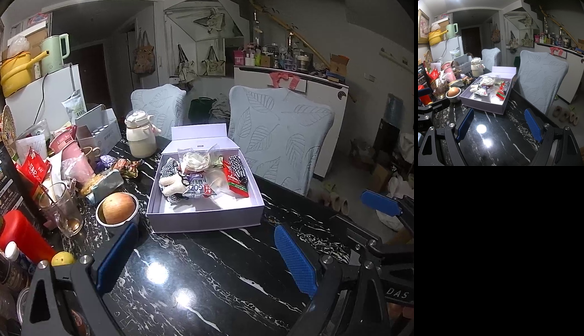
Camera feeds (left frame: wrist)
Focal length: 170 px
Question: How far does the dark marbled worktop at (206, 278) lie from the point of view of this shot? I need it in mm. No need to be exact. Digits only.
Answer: 243

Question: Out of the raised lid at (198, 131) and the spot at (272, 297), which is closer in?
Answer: spot at (272, 297)

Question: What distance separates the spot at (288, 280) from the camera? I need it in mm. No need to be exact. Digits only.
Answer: 223

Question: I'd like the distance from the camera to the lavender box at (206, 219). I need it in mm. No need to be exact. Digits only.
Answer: 306

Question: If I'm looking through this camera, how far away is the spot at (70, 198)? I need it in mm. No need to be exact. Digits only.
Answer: 326

